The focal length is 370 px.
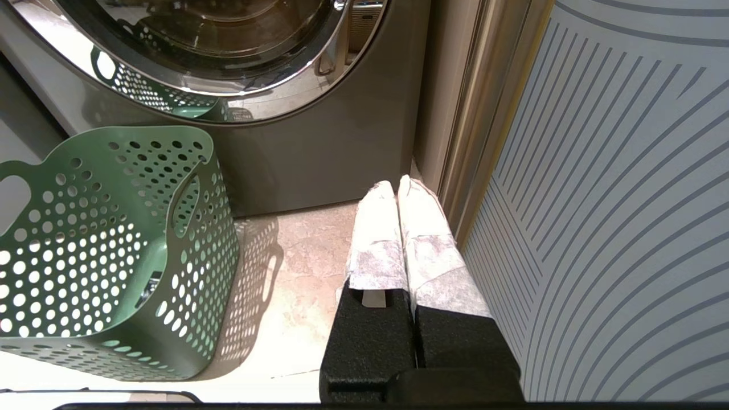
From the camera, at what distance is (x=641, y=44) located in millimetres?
203

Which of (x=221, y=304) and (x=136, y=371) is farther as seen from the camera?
(x=221, y=304)

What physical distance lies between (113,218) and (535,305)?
0.777 metres

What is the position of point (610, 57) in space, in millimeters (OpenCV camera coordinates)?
(150, -93, 225)

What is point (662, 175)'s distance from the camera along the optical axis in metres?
0.203

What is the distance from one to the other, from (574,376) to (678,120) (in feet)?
0.709

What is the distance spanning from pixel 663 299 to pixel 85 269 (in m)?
0.830

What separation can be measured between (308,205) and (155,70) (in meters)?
0.428

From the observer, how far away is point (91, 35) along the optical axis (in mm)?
518

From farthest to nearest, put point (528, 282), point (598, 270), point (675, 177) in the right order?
point (528, 282), point (598, 270), point (675, 177)

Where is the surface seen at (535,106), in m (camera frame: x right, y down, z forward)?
(0.141, -0.085, 0.309)

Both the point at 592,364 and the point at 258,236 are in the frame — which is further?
the point at 258,236

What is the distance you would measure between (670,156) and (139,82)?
683mm

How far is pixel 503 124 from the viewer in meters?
0.358

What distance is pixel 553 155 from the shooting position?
0.964 ft

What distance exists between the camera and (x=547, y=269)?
1.059 feet

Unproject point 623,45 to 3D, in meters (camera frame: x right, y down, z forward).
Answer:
(0.151, -0.096, 0.215)

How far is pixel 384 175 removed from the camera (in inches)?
34.13

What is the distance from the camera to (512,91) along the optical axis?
13.12 inches

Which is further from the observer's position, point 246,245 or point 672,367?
point 246,245

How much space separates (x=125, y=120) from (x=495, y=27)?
638mm

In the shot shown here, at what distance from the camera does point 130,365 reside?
53.5 centimetres

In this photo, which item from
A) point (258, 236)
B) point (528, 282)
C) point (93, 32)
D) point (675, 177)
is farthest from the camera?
point (258, 236)
